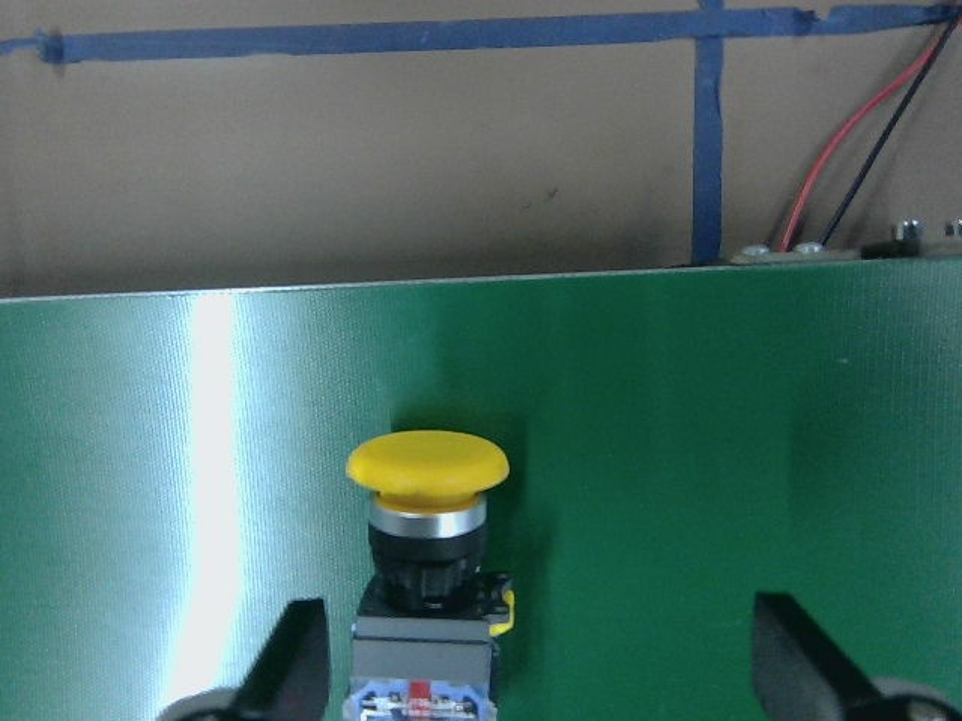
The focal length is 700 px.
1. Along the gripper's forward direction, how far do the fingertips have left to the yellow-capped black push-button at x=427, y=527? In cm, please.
0.8
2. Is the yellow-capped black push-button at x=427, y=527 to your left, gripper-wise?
yes
